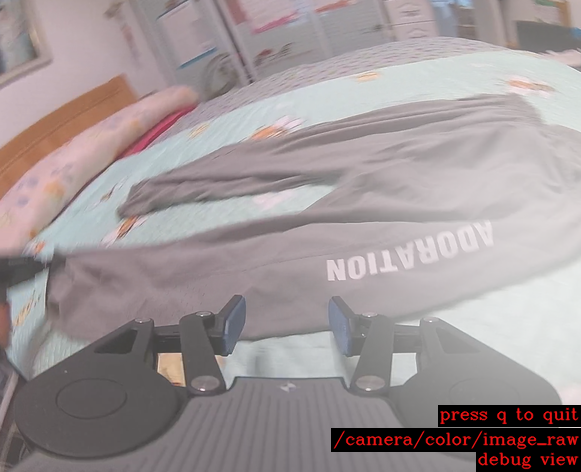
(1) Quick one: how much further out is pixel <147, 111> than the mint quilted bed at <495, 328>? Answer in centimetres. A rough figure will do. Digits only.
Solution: 115
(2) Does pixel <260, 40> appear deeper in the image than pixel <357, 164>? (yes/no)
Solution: yes
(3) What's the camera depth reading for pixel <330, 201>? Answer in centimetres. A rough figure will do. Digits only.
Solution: 26
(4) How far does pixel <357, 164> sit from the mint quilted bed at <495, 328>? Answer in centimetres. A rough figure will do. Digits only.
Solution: 22
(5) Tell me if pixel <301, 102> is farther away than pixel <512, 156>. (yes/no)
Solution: yes
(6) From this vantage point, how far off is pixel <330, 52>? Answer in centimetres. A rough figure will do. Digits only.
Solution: 204
